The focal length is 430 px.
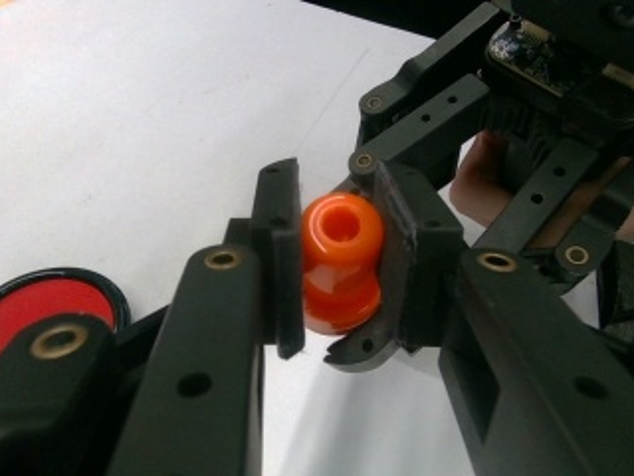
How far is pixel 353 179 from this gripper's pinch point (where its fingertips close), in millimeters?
31

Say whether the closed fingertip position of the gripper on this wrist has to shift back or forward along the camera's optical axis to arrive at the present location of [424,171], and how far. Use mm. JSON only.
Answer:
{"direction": "forward", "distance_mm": 42}

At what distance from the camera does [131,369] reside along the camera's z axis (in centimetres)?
6.8

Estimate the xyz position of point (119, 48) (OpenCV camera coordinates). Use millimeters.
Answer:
(-160, -154, 343)

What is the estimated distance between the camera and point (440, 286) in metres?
0.081

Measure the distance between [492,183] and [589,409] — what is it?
5.67 inches

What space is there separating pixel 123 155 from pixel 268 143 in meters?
0.093

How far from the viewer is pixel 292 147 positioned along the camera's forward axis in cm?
29.5

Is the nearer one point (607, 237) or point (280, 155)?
point (607, 237)

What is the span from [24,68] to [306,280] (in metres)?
0.324

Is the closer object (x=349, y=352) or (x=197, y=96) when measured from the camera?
(x=349, y=352)

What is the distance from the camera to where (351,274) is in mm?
99

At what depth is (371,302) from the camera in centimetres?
10.6

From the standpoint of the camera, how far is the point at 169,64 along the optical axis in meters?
0.339

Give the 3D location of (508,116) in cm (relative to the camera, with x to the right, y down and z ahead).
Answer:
(6.0, -3.9, 13.7)

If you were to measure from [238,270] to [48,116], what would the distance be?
28.1 cm

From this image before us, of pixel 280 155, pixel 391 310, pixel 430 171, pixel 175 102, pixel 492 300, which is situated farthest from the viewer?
pixel 175 102

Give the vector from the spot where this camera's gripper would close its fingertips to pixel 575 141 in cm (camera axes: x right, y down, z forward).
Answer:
(6.9, -2.2, 1.1)

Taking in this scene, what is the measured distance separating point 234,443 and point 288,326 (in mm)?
43

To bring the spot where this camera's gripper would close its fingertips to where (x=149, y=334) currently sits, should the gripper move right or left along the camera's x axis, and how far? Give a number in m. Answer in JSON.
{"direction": "left", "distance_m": 0.031}

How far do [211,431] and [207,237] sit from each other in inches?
7.81

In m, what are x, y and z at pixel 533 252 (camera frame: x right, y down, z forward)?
(0.057, 0.004, 0.113)

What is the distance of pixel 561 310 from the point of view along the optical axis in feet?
0.202

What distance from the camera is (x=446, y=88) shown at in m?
0.134

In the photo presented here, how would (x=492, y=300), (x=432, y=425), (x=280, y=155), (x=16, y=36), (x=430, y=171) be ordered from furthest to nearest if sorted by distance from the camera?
1. (x=16, y=36)
2. (x=280, y=155)
3. (x=432, y=425)
4. (x=430, y=171)
5. (x=492, y=300)

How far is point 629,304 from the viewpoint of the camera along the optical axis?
1150 millimetres
